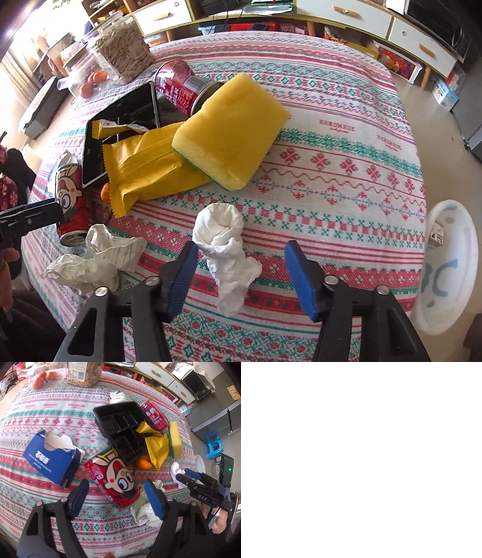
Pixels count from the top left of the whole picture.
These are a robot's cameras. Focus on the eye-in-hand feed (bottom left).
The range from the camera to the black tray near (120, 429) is 6 in.
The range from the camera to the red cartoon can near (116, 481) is 4 in.
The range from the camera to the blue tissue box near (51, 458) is 4 in.
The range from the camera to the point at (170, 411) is 12 in.
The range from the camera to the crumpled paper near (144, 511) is 5 in.
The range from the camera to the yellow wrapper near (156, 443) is 7 in.
